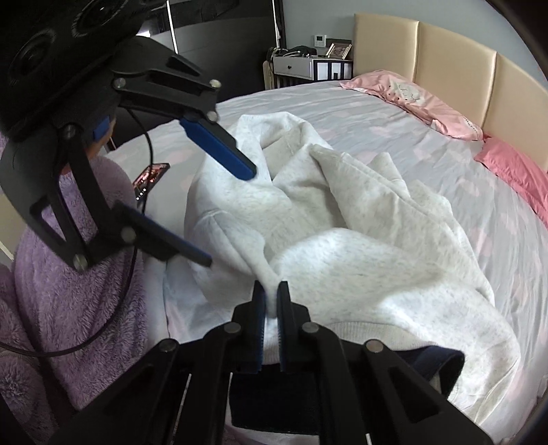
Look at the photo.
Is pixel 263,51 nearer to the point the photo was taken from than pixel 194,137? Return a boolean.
False

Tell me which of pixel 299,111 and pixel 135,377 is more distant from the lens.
pixel 299,111

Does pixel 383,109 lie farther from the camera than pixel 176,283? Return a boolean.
True

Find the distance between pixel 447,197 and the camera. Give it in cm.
30.9

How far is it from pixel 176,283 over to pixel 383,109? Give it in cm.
87.4

